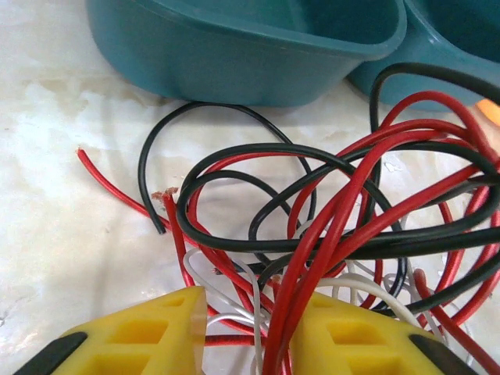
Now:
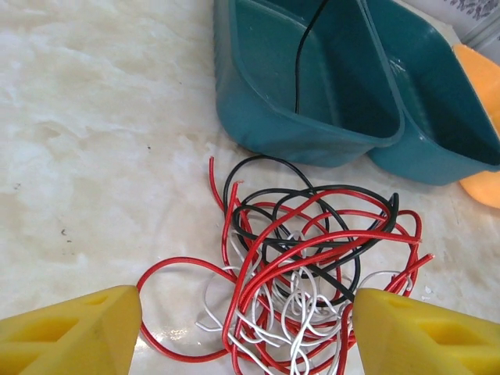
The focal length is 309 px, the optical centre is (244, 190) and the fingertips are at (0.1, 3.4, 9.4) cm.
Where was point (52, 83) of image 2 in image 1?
out of view
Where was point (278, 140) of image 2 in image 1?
[212, 73]
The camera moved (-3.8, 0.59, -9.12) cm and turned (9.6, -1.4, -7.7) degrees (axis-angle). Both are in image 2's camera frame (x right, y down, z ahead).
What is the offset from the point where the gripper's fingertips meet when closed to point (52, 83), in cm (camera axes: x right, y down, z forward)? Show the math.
In image 1: out of view, so can't triangulate
Depth by eye: about 21.0 cm
Right of the camera: about -13.3 cm
Down from the camera: about -7.4 cm
Offset = (right, down, depth) - fingertips = (-13.3, -7.4, 21.0) - (0.1, 3.4, 9.4) = (-13.4, -10.8, 11.6) cm
Between the fingers? no
